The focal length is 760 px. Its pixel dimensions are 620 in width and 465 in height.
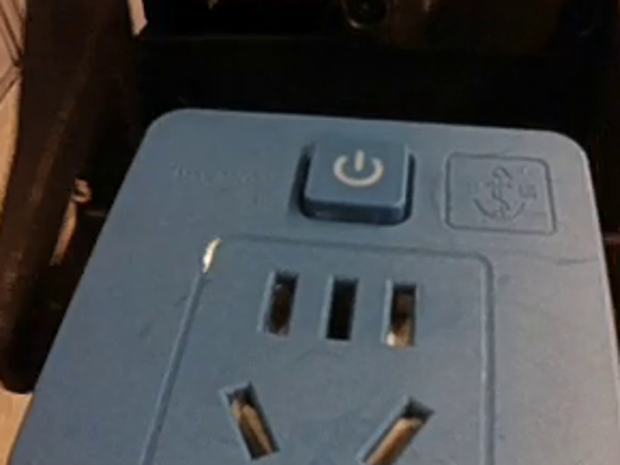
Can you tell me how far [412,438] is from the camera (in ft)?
0.218

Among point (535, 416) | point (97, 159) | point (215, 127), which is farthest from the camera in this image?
point (97, 159)

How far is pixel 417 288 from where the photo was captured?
0.252ft

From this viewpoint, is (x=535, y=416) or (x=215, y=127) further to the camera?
(x=215, y=127)

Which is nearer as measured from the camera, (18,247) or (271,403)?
(271,403)

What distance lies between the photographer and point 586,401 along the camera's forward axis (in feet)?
0.220

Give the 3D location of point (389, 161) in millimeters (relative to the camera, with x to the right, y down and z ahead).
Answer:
(9, -8, 85)

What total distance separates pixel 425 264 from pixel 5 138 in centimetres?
87.7

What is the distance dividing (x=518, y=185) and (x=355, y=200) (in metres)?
0.019

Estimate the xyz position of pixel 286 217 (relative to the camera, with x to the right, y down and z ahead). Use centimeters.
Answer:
(-0.3, -0.2, 8.3)

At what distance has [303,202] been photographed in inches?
3.27

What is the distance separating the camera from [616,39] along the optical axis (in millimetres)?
114

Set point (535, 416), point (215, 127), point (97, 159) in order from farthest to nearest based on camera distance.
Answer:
1. point (97, 159)
2. point (215, 127)
3. point (535, 416)

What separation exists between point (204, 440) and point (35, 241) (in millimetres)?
48

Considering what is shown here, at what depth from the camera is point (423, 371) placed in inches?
2.77

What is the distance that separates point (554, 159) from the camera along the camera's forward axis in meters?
0.086

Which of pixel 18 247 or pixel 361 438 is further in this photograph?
pixel 18 247

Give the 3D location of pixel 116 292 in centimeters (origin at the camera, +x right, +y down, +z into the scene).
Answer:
(-2.0, 0.7, 7.8)

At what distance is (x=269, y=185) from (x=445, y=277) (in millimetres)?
23

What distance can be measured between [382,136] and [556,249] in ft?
0.082

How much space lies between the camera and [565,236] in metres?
0.079

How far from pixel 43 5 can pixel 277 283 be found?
7.9 centimetres

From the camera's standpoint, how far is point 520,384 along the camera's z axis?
2.71 inches
